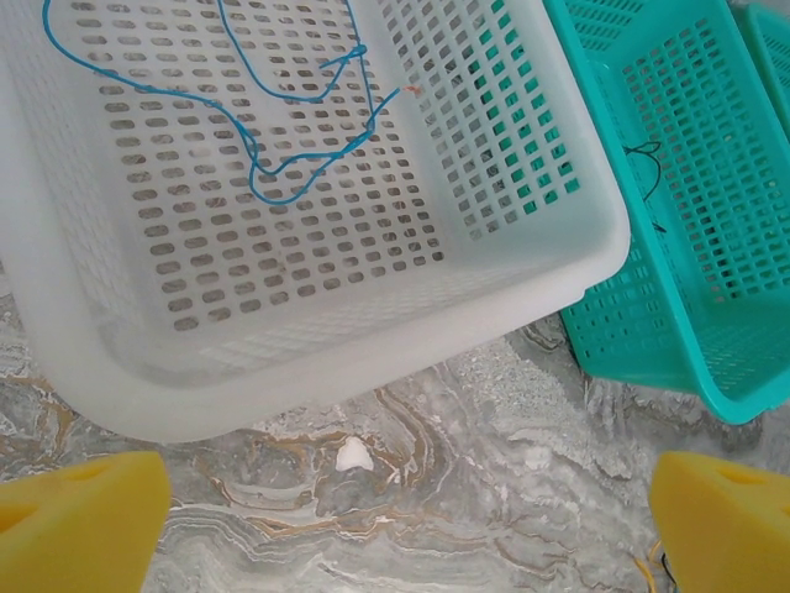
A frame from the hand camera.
Figure out whether the white basket at pixel (190, 309) lies left or right of the hand. -> left
Please estimate how far the white basket at pixel (190, 309) lies ahead of the gripper tips along its pointing axis. Roughly is fine. -> 14cm
